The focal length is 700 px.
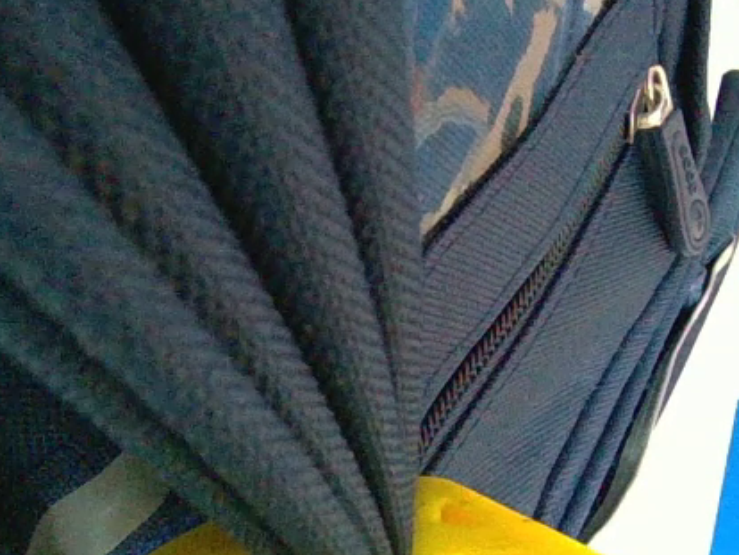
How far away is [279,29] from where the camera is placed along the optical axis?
51 millimetres

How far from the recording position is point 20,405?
7.5 centimetres

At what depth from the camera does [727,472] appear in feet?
2.236

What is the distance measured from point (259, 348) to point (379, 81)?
24 mm

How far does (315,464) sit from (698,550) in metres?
0.729

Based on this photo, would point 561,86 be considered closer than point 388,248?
No

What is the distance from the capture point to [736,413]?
2.277 ft

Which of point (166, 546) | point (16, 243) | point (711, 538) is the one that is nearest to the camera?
point (16, 243)

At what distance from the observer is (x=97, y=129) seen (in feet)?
0.145

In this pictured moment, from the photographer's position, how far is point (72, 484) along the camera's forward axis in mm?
80

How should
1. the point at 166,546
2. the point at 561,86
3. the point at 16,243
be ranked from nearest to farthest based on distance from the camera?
the point at 16,243
the point at 166,546
the point at 561,86

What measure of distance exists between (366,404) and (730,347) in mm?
754

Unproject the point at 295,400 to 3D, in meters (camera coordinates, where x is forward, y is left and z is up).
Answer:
(0.056, 0.006, -0.010)

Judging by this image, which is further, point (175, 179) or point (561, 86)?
point (561, 86)

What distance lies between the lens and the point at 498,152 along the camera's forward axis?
17.2 centimetres

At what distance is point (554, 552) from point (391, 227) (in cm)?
3.8

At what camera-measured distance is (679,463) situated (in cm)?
70.0

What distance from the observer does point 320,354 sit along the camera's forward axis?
59 mm

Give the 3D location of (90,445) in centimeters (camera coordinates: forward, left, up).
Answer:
(7.9, 3.2, -1.9)

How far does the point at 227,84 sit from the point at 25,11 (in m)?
0.014

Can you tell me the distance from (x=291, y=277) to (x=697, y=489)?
2.420 feet

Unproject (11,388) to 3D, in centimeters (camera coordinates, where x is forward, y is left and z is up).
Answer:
(7.3, 3.8, -1.2)
